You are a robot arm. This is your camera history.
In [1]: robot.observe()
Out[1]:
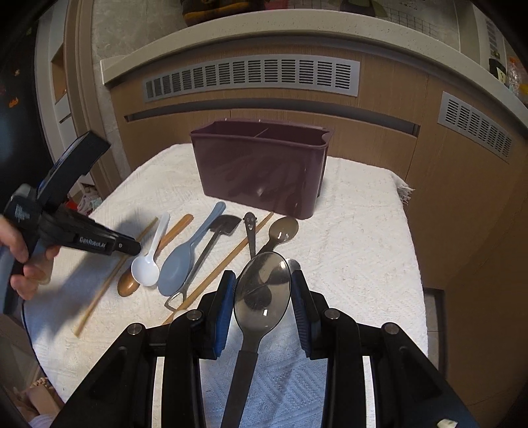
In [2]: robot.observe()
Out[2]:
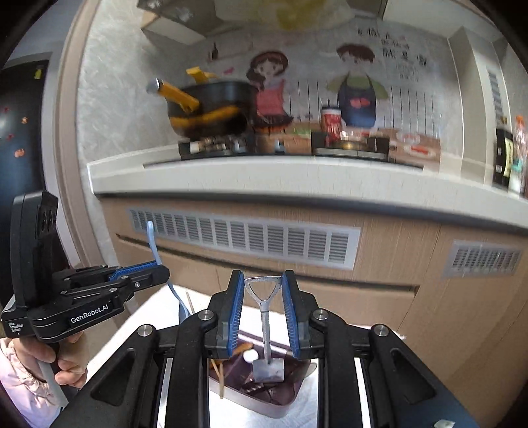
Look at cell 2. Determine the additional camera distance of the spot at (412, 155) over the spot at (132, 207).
15.4 centimeters, approximately.
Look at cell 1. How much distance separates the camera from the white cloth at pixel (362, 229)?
24.9 centimeters, roughly.
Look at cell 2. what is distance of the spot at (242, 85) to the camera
Roughly 48.9 centimeters from the viewpoint.
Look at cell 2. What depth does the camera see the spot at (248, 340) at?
It's about 25.8 centimeters away.
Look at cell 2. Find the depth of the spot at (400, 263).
Approximately 29.6 centimeters.
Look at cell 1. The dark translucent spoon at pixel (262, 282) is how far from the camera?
It's about 11.5 centimeters away.
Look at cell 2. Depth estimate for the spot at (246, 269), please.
The spot at (246, 269) sits about 42.9 centimeters away.
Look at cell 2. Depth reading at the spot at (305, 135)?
About 78.7 centimeters.
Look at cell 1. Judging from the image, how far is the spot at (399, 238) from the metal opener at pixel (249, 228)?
Roughly 20.7 centimeters in a straight line.
